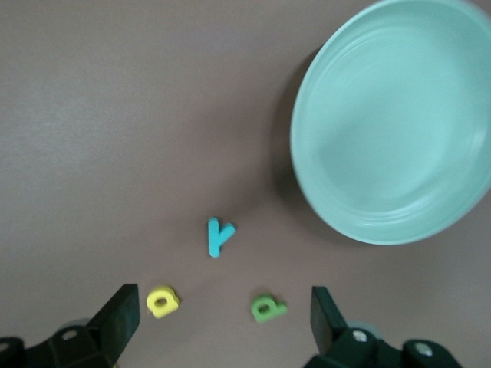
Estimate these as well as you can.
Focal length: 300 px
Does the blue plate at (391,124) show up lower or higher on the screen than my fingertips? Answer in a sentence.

In the image, the blue plate at (391,124) appears higher than the fingertips.

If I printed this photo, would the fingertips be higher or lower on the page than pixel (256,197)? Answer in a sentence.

In the photo, the fingertips appear lower than pixel (256,197).

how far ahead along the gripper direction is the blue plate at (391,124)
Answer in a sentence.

The forward offset of the blue plate at (391,124) from the gripper's fingertips along the gripper's axis is 4.1 in.

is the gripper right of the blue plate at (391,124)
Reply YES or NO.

NO

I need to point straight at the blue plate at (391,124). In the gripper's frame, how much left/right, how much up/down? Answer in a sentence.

The sideways and vertical offset from the gripper's axis to the blue plate at (391,124) is 5.4 in to the right and 4.0 in up.

